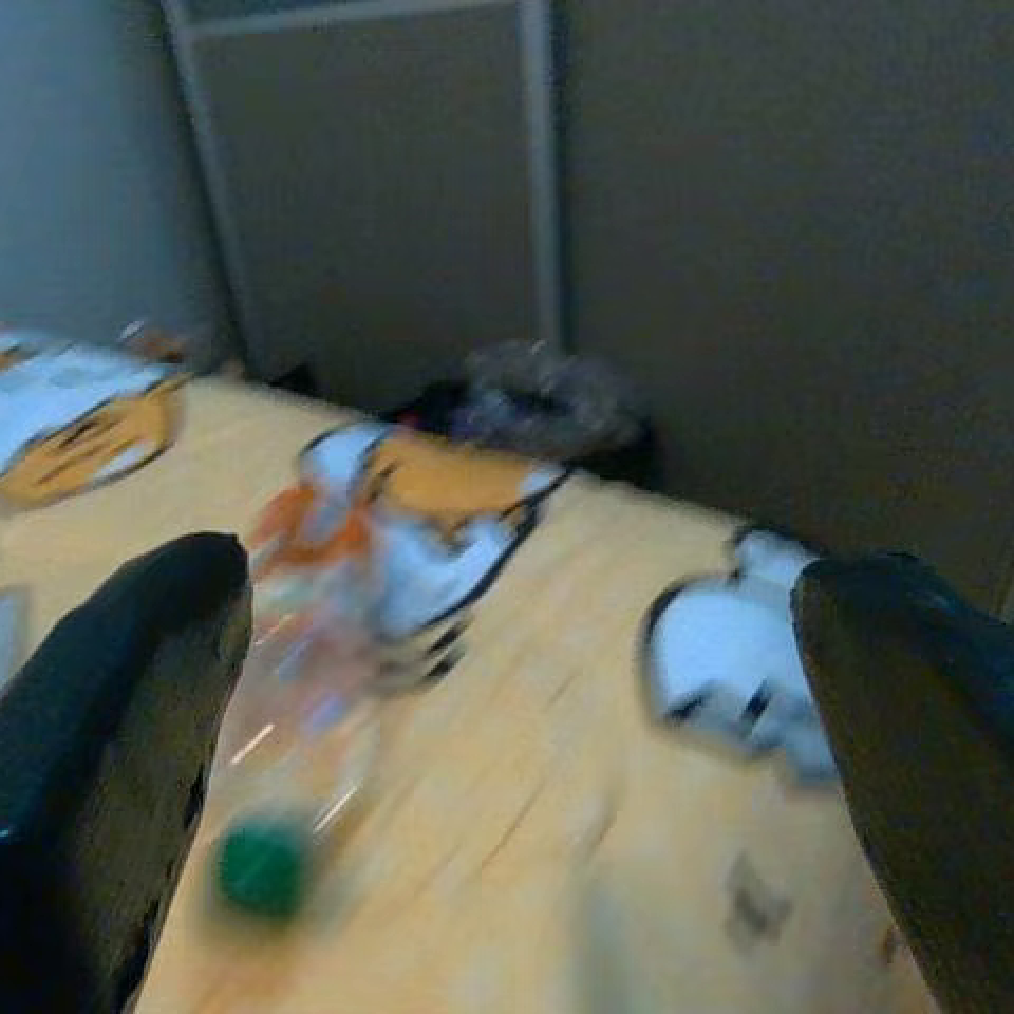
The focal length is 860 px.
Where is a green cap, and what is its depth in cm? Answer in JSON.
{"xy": [265, 867], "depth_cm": 22.9}
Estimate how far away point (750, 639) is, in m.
0.328
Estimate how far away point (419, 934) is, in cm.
22.8
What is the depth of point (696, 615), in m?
0.335
